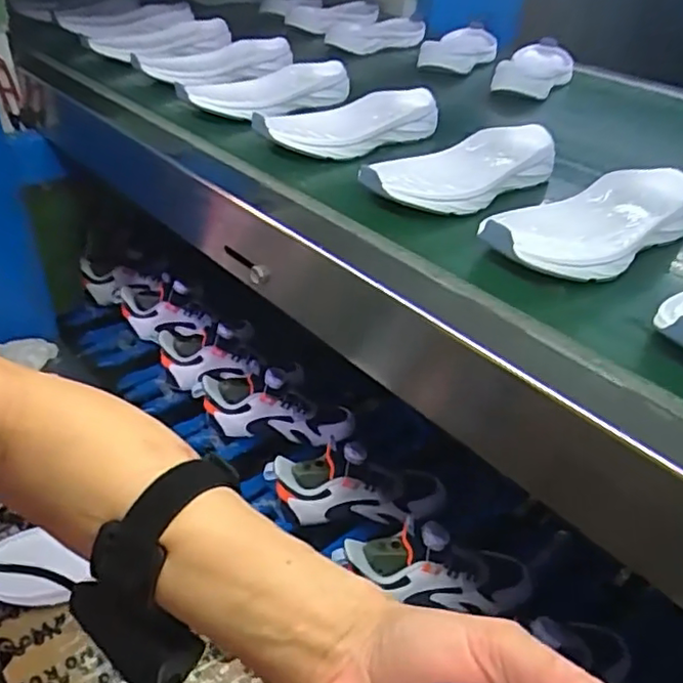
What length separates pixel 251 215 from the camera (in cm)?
50.6

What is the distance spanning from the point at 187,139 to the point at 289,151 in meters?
0.110

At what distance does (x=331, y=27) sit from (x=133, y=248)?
0.485 meters

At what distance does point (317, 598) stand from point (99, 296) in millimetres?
914

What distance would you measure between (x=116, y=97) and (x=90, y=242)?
0.408m

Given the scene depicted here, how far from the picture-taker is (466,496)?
75.4 cm

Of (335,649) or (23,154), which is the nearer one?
(335,649)

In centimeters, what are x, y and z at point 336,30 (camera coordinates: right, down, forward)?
(-0.8, -49.2, 100.1)

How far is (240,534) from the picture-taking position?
11.39 inches

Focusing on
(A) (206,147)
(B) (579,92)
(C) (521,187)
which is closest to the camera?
(C) (521,187)

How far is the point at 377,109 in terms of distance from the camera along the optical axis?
67.6 cm

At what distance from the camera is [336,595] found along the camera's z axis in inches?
10.65

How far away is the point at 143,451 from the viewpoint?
1.015 feet

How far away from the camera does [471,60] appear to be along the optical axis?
89.7 cm

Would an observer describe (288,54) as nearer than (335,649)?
No

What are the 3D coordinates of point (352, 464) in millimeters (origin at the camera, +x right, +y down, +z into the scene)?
(13, 141, 725)

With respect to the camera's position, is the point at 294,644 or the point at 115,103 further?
the point at 115,103

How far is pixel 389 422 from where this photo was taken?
2.912 ft

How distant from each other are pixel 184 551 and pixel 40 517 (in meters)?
0.091

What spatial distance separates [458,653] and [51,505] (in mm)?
205

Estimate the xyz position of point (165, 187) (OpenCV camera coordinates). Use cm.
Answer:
(-16.7, -14.6, 60.4)

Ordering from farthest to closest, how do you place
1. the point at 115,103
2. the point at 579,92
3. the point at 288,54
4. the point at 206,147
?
the point at 579,92
the point at 288,54
the point at 115,103
the point at 206,147

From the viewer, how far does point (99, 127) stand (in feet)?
2.262
